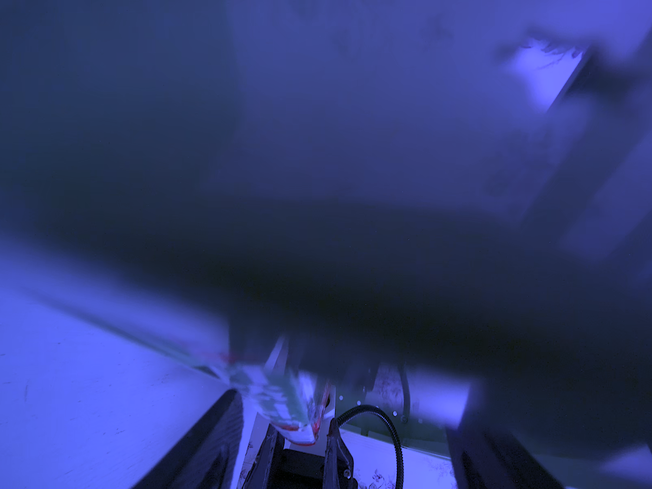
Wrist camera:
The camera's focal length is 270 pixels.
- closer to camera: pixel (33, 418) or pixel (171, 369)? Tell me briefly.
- Should be pixel (33, 418).
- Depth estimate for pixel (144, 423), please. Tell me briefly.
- 260 millimetres from the camera.
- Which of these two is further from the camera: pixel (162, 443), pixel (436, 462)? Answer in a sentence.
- Pixel (436, 462) is the more distant one.
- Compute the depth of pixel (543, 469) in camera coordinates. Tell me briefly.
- Roughly 56 millimetres from the viewpoint.
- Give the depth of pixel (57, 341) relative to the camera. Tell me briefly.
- Looks like 169 millimetres.
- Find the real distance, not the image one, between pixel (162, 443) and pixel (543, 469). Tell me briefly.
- About 346 millimetres apart.
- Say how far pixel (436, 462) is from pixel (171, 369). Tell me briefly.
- ~624 millimetres
